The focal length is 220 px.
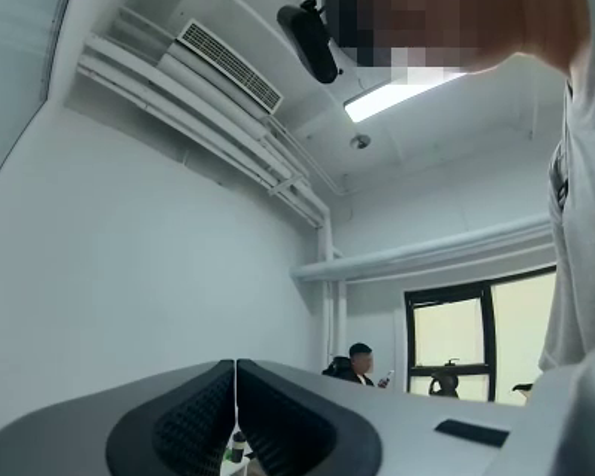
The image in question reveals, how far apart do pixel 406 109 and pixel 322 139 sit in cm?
91.3

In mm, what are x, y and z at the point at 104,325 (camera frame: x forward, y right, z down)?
(896, -1055, 490)

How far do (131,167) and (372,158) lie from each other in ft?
8.383

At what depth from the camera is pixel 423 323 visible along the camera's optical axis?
98.20 inches

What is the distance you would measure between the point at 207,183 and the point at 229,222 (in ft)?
1.332

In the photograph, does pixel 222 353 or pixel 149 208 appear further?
pixel 222 353

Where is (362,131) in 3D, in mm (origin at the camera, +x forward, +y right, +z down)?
(2359, 719, -1123)

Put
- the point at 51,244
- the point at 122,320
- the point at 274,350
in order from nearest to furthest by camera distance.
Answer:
the point at 51,244 < the point at 122,320 < the point at 274,350

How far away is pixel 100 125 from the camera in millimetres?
1112

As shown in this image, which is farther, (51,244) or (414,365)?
(414,365)

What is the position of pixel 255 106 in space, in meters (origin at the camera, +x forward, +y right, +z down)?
(1.563, -0.275, -0.999)

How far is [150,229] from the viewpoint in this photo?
51.42 inches

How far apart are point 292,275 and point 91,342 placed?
6.860 ft

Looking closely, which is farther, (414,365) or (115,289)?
(414,365)

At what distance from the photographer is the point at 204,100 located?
135.4cm

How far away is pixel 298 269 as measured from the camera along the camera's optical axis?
2.600m

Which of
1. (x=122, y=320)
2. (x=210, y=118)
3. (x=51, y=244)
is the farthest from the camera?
(x=210, y=118)

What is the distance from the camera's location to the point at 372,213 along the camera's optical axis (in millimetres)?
2729

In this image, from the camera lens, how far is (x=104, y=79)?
3.027 ft

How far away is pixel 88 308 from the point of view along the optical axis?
33.14 inches

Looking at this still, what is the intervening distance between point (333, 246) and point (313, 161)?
104.4cm

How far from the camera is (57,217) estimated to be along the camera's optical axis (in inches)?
31.21

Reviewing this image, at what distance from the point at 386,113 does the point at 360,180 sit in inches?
37.24
